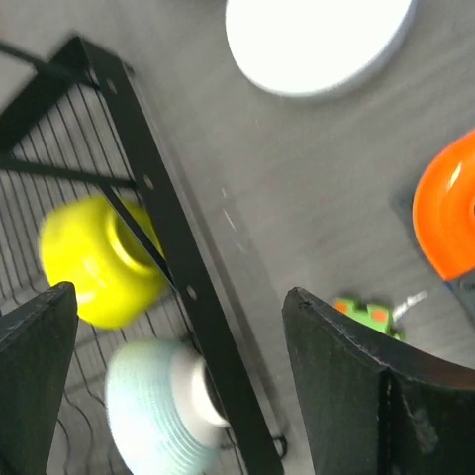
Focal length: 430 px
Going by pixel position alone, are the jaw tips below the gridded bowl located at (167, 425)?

No.

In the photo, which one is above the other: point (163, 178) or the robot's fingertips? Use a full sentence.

Point (163, 178) appears above the robot's fingertips in the photo.

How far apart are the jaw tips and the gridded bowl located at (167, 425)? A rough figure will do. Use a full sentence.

The Euclidean distance from the gripper fingertips to the gridded bowl located at (167, 425) is 0.16 metres.

